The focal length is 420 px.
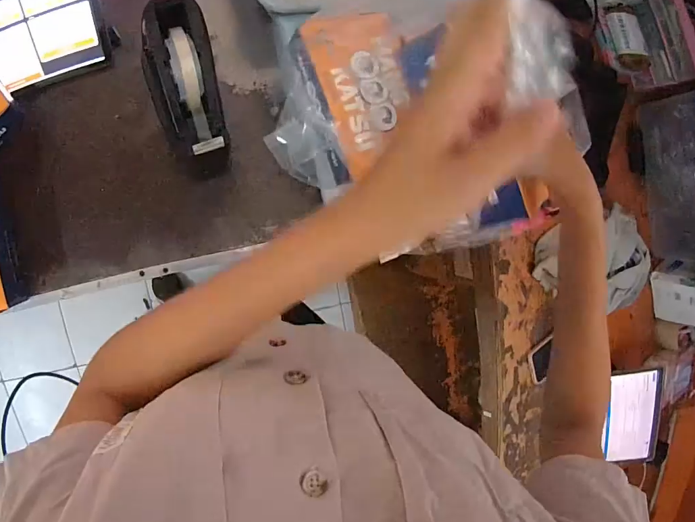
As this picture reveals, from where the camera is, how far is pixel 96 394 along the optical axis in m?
0.226

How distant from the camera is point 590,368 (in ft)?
1.028

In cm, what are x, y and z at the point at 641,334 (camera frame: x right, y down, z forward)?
(75.3, 17.2, 85.0)

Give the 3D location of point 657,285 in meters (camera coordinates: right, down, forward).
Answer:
(0.783, 0.051, 0.826)

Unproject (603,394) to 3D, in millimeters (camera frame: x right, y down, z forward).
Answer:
(240, 118, 317)

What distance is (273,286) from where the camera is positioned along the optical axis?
211mm

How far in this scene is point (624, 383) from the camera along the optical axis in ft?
2.375

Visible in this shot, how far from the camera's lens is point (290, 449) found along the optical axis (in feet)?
0.619

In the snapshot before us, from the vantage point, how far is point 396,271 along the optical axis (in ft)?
4.348

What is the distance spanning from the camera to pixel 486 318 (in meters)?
0.680

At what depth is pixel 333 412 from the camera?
21.8 centimetres

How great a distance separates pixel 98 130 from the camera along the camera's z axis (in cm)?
40.3
